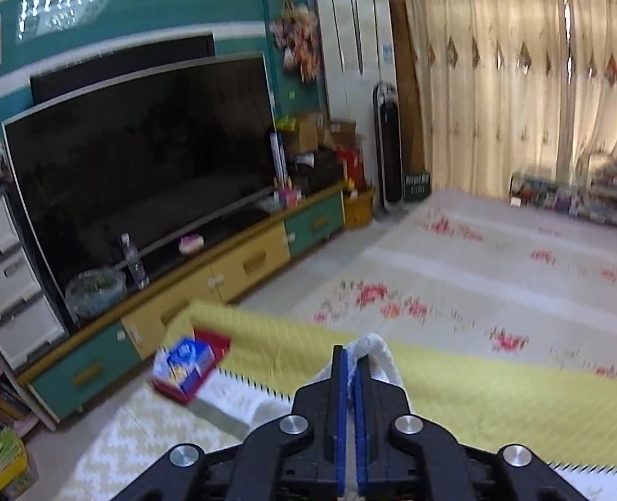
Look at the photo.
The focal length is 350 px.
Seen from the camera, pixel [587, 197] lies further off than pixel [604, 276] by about 57 centimetres.
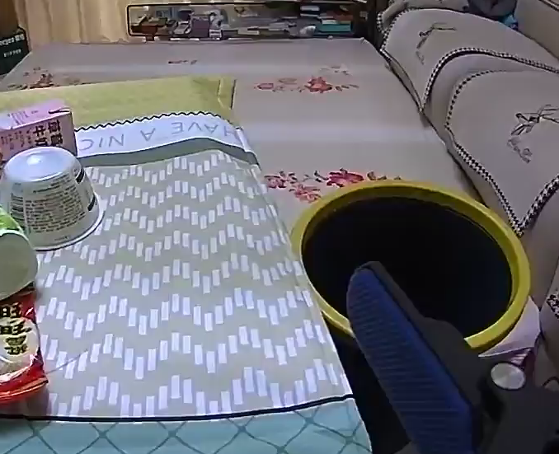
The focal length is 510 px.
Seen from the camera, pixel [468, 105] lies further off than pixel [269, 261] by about 102 centimetres.
